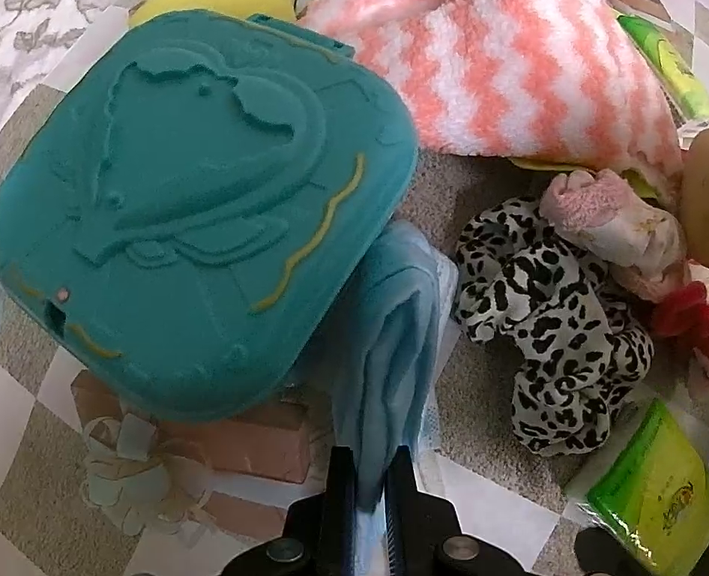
Input: More than 20 cm between the camera and the spot at pixel [347, 415]?
Output: no
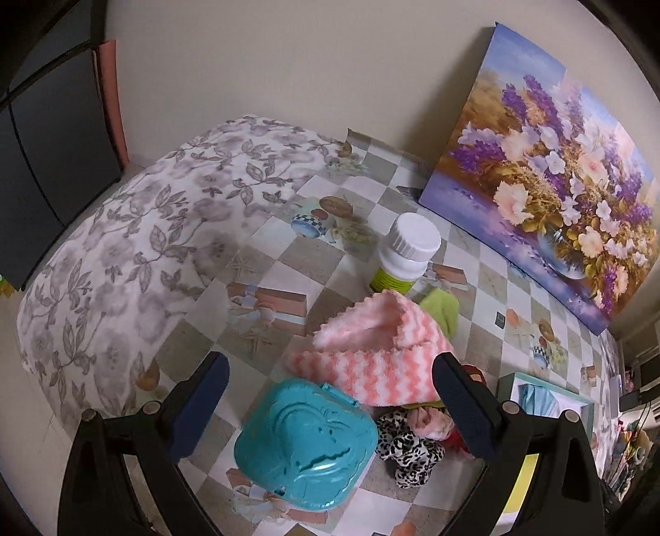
Input: More than 50 cm between the camera and the spot at pixel [167, 253]?
Output: no
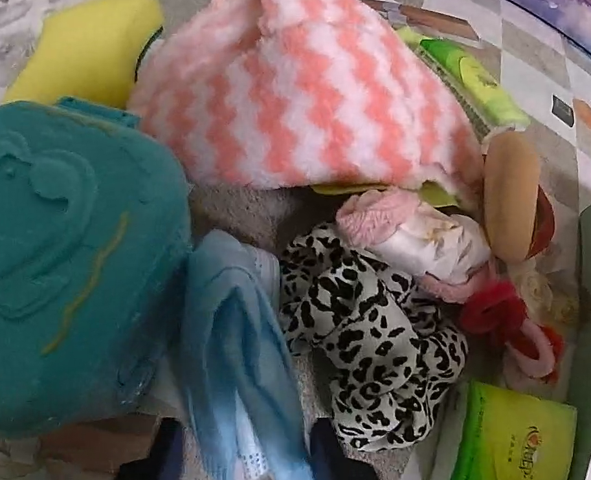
Input: More than 20 cm between the camera and the spot at pixel [274, 425]?
Output: no
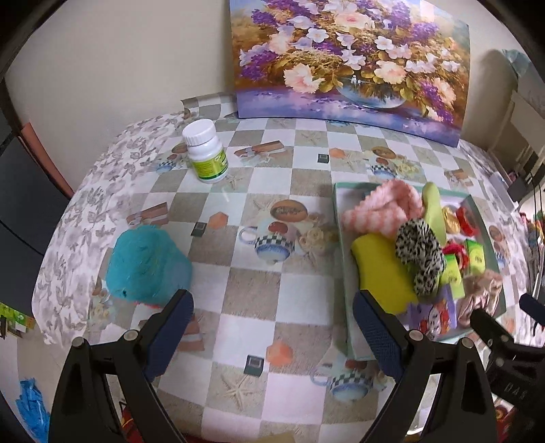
Input: More than 18 cm between the camera and the spot at pixel [238, 104]?
Output: yes
